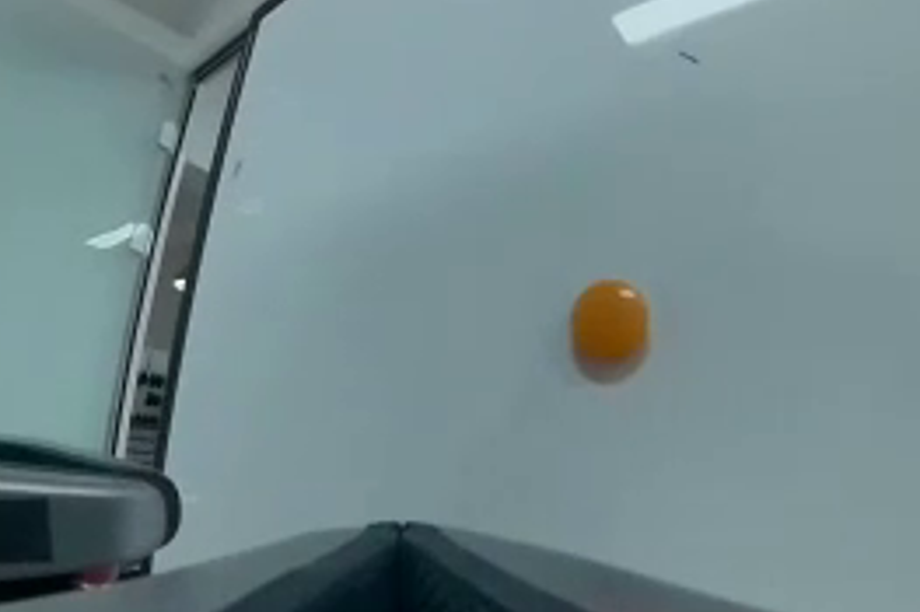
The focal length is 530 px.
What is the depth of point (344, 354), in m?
0.306
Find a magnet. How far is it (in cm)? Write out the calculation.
Location: (610, 323)
Edge pixels: (612, 281), (612, 379)
Apparent size = 379 - 281 = 98 px
True size ≈ 3.8 cm
Depth = focal length * true size / apparent size = 530 * 3.8 / 98 = 20.6 cm
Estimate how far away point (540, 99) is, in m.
0.258
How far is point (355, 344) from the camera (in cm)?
30.2
